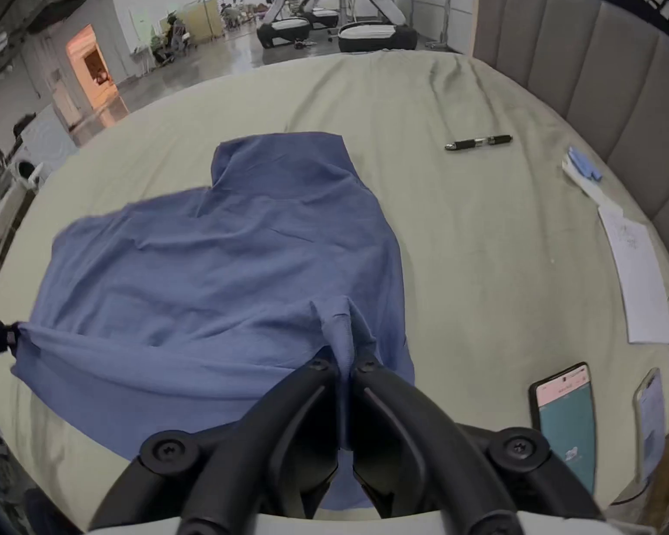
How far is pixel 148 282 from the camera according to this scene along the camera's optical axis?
206 millimetres

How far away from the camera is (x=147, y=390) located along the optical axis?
0.157 metres

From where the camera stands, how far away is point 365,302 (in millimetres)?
188

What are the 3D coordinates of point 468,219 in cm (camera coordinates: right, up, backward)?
(14.5, 5.0, -23.7)

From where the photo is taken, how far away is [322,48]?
2.106 m

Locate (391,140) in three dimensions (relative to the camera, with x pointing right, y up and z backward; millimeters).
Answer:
(80, 180, -312)

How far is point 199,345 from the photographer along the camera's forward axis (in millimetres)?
183

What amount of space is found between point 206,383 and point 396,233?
0.703ft

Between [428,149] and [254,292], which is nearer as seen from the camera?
[254,292]

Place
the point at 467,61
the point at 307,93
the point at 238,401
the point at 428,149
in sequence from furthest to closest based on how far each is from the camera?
the point at 467,61 → the point at 307,93 → the point at 428,149 → the point at 238,401

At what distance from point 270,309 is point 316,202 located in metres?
0.114

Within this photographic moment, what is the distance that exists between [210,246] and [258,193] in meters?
0.082

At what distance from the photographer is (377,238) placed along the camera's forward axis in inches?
8.62

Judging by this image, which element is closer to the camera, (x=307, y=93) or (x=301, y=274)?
(x=301, y=274)

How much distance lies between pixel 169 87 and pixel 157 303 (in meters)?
4.080

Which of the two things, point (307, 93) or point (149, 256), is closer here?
point (149, 256)

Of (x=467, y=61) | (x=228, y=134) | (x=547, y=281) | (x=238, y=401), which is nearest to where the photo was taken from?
(x=238, y=401)

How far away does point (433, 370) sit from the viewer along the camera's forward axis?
17.5cm

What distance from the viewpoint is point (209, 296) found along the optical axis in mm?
195

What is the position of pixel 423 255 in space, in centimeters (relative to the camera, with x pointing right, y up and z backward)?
(8.4, 1.0, -22.3)

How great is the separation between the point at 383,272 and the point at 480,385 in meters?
0.128

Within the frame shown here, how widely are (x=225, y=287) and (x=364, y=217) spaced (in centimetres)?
14.0

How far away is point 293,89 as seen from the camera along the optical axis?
43.7cm
